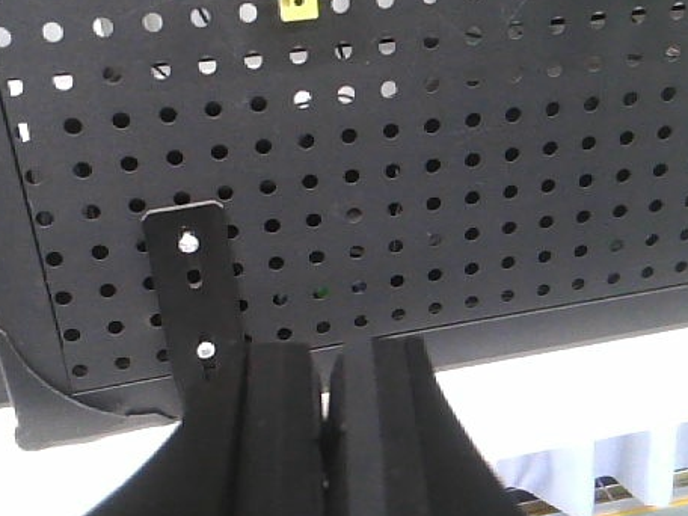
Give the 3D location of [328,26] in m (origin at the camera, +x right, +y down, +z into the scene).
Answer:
(-0.005, -0.079, 0.251)

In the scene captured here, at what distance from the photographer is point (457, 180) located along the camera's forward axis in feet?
0.938

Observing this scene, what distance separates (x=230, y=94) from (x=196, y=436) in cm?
18.8

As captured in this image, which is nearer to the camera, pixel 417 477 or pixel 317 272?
pixel 417 477

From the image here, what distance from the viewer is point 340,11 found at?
0.249m

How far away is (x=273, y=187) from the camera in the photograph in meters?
0.275

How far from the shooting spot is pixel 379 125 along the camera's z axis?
0.270 meters

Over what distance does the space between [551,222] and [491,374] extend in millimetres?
71

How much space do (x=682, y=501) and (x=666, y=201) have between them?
124.6cm

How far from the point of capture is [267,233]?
0.280 m

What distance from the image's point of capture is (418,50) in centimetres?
26.0

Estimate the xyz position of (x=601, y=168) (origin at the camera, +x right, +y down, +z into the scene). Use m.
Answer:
(0.102, -0.036, 0.297)

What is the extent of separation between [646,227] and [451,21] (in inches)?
4.92

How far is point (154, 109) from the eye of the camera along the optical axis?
251 millimetres

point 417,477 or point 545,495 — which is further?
point 545,495

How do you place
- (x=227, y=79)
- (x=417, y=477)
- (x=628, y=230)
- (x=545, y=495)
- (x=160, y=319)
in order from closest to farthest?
(x=417, y=477), (x=227, y=79), (x=160, y=319), (x=628, y=230), (x=545, y=495)

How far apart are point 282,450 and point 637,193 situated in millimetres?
258

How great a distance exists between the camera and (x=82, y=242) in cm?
26.6

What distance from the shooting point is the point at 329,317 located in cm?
30.1

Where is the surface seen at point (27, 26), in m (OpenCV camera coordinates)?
(-0.100, -0.074, 0.231)

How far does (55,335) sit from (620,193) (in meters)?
0.227

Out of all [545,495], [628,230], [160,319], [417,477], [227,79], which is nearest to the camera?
[417,477]
